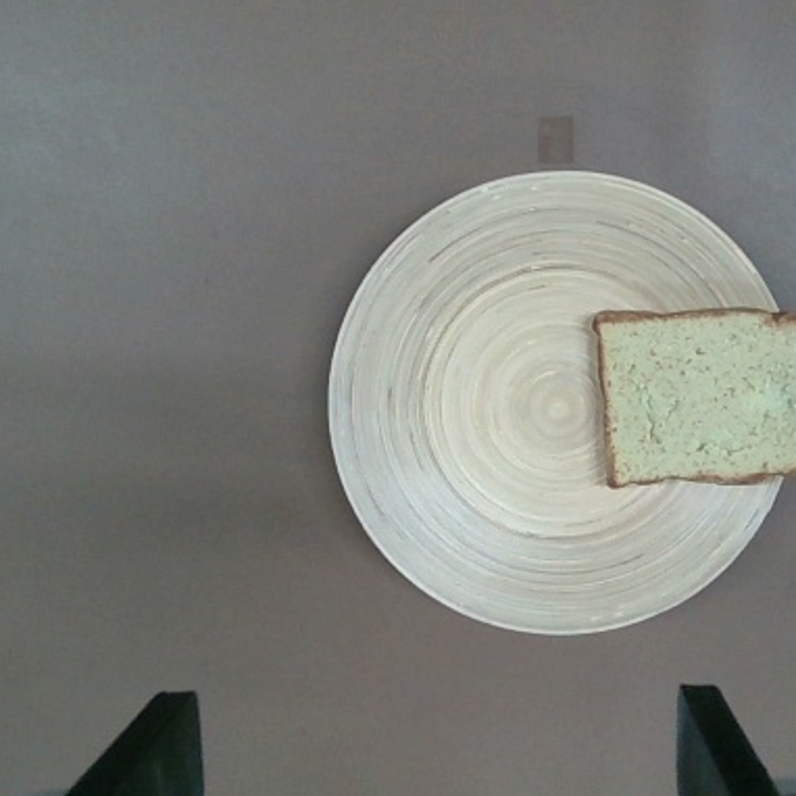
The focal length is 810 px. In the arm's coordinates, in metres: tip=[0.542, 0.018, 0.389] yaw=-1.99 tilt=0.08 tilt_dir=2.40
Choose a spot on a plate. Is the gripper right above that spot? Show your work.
Plate: pixel (467, 405)
Spot straight below the gripper: (494, 395)
Offset right in the image ≈ -0.018 m
Offset up in the image ≈ -0.006 m
Image right, in the arm's axes = (cos(yaw), sin(yaw)) = (cos(-1.99), sin(-1.99)) = (-0.407, -0.913)
Image up, in the arm's axes = (-sin(yaw), cos(yaw)) = (0.913, -0.407)
Move = offset right × image right + offset up × image up = -0.018 × (-0.407, -0.913) + (-0.006) × (0.913, -0.407) = (0.002, 0.019) m
New position = tip + move = (0.542, 0.018) + (0.002, 0.019) = (0.544, 0.037) m
Distance to move = √(0.002² + 0.019²) = 0.019 m
Lined up (within 0.02 m)? 0.019 < 0.02, so yes
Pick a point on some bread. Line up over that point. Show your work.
Bread: pixel (717, 394)
Spot straight below the gripper: (494, 395)
Offset right in the image ≈ 0.141 m
Offset up in the image ≈ 0.004 m
Image right, in the arm's axes = (cos(yaw), sin(yaw)) = (cos(-1.99), sin(-1.99)) = (-0.407, -0.913)
Image up, in the arm's axes = (-sin(yaw), cos(yaw)) = (0.913, -0.407)
Move = offset right × image right + offset up × image up = 0.141 × (-0.407, -0.913) + 0.004 × (0.913, -0.407) = (-0.054, -0.130) m
New position = tip + move = (0.542, 0.018) + (-0.054, -0.130) = (0.488, -0.112) m
Distance to move = √((-0.054)² + (-0.130)²) = 0.141 m
Already lined up (within 0.02 m)? 0.141 ≥ 0.02, so no
